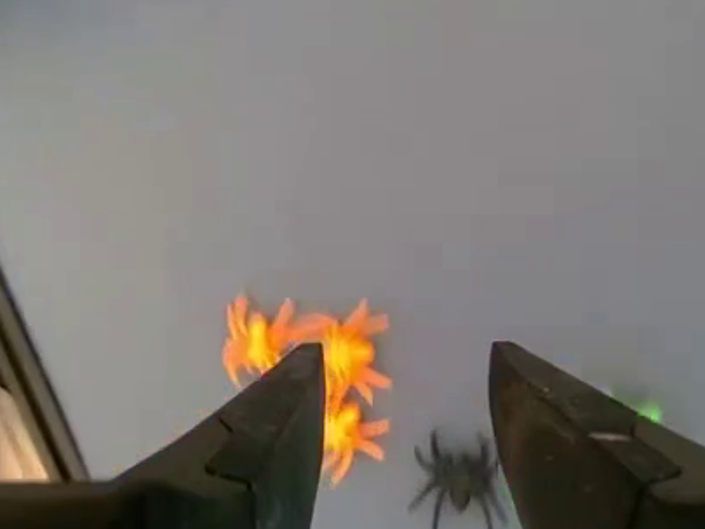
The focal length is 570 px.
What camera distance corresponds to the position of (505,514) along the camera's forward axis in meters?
0.17

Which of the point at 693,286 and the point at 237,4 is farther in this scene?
the point at 237,4

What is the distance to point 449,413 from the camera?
179mm

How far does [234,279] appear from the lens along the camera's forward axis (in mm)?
203

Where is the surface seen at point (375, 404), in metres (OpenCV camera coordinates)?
(0.008, 0.047, 0.187)

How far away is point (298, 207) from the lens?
0.632ft

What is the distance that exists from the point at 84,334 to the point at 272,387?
17.8 cm

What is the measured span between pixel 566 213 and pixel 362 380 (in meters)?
0.08

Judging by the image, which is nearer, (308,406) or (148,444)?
(308,406)

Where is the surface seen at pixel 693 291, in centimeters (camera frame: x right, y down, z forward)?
(9.4, 0.8, 15.4)

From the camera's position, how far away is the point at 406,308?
182 millimetres

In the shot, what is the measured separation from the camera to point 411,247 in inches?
7.10

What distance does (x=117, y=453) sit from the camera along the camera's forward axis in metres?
0.23

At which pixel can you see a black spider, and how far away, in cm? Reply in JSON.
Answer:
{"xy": [458, 474], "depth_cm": 17.9}

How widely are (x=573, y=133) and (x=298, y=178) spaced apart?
8.8 centimetres

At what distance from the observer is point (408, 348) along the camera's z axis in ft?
0.60

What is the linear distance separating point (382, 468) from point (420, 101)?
12.0 centimetres

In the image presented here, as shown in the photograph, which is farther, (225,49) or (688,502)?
(225,49)
